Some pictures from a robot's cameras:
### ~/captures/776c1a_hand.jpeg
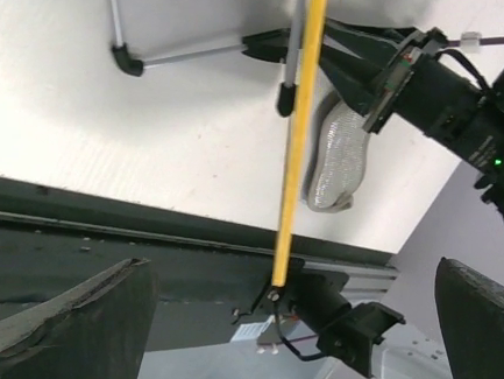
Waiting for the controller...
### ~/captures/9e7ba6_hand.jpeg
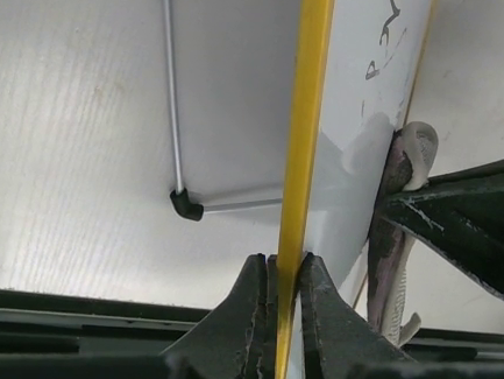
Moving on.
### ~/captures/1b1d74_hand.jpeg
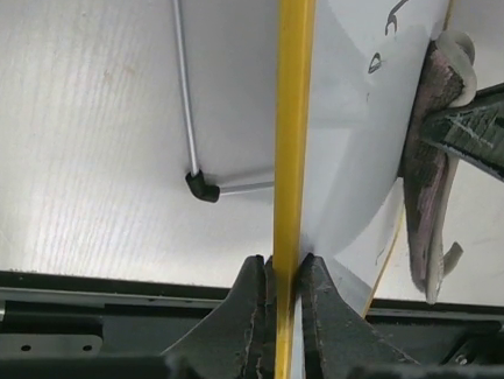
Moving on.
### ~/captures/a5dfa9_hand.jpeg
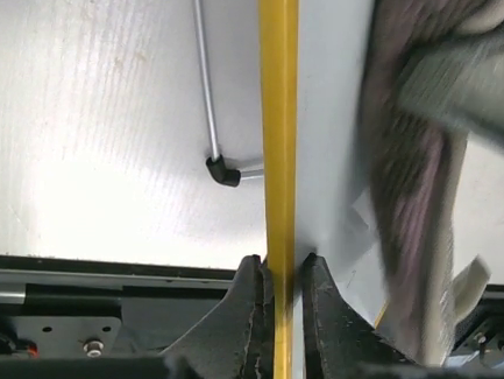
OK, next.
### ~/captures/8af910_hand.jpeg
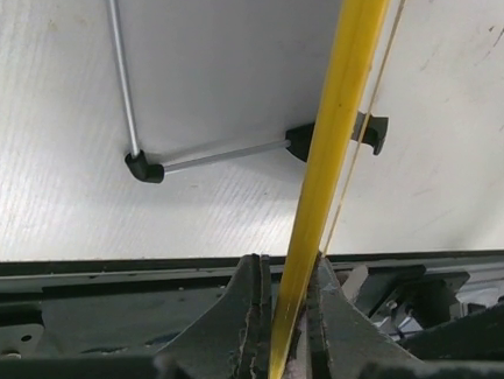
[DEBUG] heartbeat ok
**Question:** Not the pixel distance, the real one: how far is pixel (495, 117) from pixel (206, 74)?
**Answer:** About 297 millimeters, straight-line.

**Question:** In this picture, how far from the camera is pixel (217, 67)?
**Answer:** Depth: 264 millimeters.

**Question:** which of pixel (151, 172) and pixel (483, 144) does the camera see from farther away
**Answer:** Pixel (483, 144) is more distant.

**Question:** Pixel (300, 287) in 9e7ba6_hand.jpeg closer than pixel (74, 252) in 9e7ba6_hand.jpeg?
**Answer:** yes

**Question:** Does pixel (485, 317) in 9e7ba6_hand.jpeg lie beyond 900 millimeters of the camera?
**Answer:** no

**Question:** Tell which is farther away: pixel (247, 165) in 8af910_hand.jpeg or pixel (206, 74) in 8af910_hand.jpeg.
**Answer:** Pixel (247, 165) in 8af910_hand.jpeg is further.

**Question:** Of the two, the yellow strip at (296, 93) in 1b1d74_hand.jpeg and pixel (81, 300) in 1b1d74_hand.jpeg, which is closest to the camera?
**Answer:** It looks like the yellow strip at (296, 93) in 1b1d74_hand.jpeg is nearer.

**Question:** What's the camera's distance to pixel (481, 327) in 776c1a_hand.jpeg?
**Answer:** I'd estimate 105 millimeters.

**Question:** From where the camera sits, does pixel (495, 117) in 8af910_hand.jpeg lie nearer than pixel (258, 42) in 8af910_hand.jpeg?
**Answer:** no

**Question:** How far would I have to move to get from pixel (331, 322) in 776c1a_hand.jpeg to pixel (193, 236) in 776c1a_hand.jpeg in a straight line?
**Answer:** They're about 236 millimeters apart.

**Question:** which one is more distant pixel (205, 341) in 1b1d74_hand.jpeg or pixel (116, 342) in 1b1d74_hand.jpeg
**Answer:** The farther one is pixel (116, 342) in 1b1d74_hand.jpeg.

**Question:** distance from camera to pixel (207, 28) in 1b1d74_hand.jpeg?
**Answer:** About 259 millimeters.

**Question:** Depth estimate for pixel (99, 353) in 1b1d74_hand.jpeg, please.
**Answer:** That's 381 millimeters.

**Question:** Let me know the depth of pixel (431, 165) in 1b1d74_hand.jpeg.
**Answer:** 246 millimeters from the camera.

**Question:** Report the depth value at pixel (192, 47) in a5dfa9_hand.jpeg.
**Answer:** It's about 252 millimeters away.

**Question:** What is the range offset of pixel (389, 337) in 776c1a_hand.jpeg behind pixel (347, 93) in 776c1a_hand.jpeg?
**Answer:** Something like 149 millimeters.

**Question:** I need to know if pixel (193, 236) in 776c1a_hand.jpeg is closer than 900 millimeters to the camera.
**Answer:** yes

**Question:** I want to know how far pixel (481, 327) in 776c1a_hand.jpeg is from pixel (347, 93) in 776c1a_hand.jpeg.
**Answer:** My estimate is 319 millimeters.

